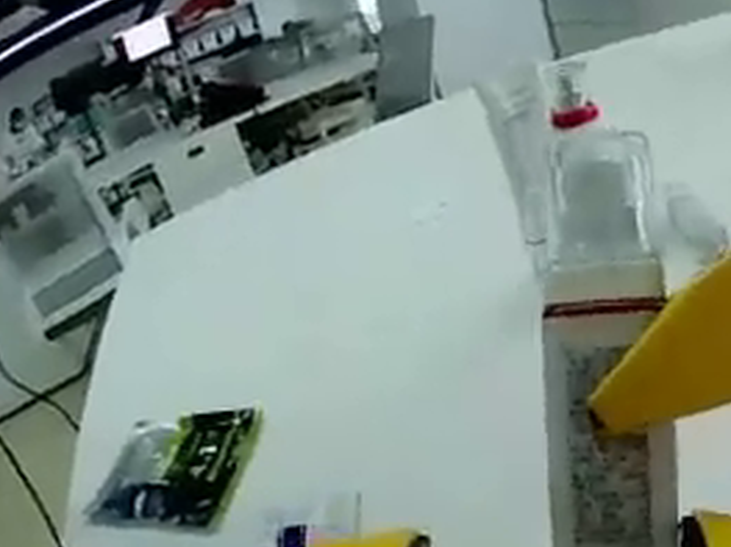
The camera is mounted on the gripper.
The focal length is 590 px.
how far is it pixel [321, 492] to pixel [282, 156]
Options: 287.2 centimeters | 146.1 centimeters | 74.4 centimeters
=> 287.2 centimeters
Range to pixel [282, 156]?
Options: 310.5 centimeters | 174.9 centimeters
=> 310.5 centimeters
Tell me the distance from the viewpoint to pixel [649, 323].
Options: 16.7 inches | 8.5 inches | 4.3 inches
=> 4.3 inches
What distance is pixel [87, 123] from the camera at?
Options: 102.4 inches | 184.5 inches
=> 184.5 inches
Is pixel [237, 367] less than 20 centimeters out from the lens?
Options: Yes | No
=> No
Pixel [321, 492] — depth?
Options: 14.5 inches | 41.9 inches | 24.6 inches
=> 14.5 inches
